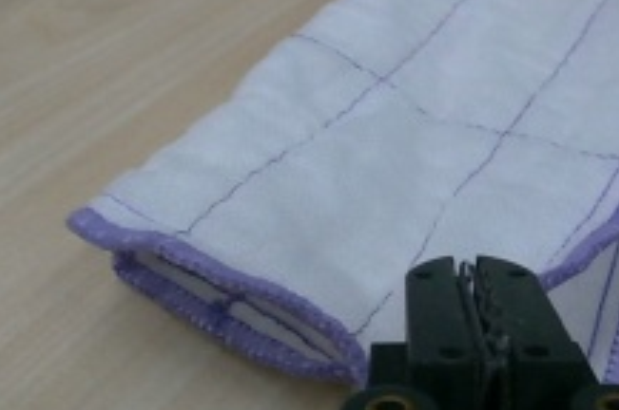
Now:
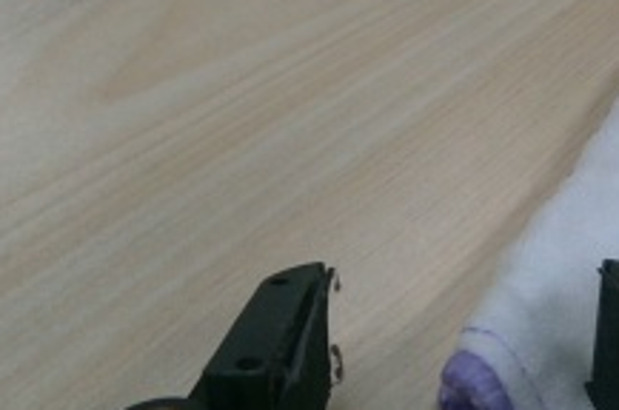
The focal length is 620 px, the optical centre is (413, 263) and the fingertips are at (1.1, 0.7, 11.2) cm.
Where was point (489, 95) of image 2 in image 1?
[197, 89]
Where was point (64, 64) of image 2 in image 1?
out of view
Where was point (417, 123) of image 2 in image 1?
[139, 116]
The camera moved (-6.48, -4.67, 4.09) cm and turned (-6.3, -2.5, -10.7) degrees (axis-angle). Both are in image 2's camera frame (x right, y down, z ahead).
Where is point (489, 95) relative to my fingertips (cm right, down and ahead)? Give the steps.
Same point in image 1: (197, 89)
Lens distortion: small
With the camera's turn undone = (197, 89) rotated by (6.3, 2.5, 10.7) degrees = (262, -20)
Shift in x = 262 - 489 = -227 px
Pixels from centre = 262 - 413 = -151 px
Depth = (focal length * move right - pixels from centre * move ahead) / shift = (620 * (-6.48) - (-151) * 4.09) / (-227) = (-4017.6 - (-617.59)) / (-227) = -3400.01 / (-227) = 15.0 cm
Right of the camera = (x - centre x) * depth / focal length = (489 - 413) * 15.0 / 620 = 1.8 cm
Down from the camera = (y - centre y) * depth / focal length = (95 - 263) * 15.0 / 620 = -4.1 cm
Offset = (right, down, depth) - fingertips = (1.8, -4.1, 15.0) - (1.1, 0.7, 11.2) = (0.7, -4.8, 3.8) cm
If I closed now, would that point be between the fingertips? no
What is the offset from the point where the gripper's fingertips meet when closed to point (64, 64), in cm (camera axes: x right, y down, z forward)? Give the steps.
Same point in image 1: out of view, so can't triangulate
Estimated depth ~ 14.1 cm
Right of the camera = (x - centre x) * depth / focal length = (64 - 413) * 14.1 / 620 = -7.9 cm
Down from the camera = (y - centre y) * depth / focal length = (64 - 263) * 14.1 / 620 = -4.5 cm
Offset = (right, down, depth) - fingertips = (-7.9, -4.5, 14.1) - (1.1, 0.7, 11.2) = (-9.0, -5.2, 2.9) cm
If I closed now, would that point be between the fingertips? no
